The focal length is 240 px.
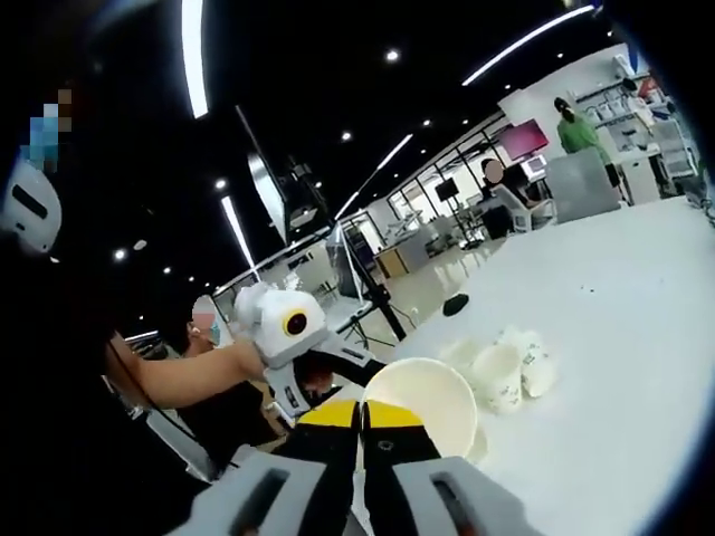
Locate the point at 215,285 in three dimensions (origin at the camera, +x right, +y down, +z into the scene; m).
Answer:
(-3.643, -0.057, 5.181)

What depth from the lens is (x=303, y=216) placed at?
5.051 m

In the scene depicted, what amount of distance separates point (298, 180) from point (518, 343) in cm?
82.2

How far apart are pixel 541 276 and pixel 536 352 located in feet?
1.318

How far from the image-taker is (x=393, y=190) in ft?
19.179

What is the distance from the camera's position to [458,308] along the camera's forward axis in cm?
66.4

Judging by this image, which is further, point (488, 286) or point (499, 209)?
point (499, 209)

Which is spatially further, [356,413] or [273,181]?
[273,181]

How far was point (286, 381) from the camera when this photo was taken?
0.214m

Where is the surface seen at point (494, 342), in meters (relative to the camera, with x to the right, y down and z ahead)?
(0.233, 0.094, 0.349)

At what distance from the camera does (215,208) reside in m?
3.124

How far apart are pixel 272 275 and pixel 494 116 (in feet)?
21.667

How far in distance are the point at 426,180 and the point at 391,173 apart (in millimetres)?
882

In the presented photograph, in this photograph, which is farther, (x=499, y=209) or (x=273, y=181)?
(x=499, y=209)

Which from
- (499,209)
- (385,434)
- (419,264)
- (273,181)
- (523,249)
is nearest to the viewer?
(385,434)

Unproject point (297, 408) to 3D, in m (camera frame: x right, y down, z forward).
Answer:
(-0.056, 0.111, 0.191)

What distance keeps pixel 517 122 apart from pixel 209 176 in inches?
208.55

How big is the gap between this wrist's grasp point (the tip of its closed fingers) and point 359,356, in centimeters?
12.2

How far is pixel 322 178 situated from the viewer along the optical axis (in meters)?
4.343

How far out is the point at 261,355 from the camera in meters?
0.223

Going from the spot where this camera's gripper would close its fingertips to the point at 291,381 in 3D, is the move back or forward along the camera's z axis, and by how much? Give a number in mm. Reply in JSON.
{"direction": "forward", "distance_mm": 86}

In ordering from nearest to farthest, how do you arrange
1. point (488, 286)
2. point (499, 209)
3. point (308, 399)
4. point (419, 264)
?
point (308, 399) < point (488, 286) < point (499, 209) < point (419, 264)

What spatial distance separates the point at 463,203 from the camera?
15.954ft

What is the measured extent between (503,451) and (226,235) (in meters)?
5.000

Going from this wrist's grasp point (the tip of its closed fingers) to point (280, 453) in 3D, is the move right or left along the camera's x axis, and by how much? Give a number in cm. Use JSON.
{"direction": "left", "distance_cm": 3.6}

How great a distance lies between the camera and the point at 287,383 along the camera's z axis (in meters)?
0.212

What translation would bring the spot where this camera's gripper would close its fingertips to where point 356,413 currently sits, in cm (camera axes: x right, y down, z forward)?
(-1.2, 0.1, -3.3)
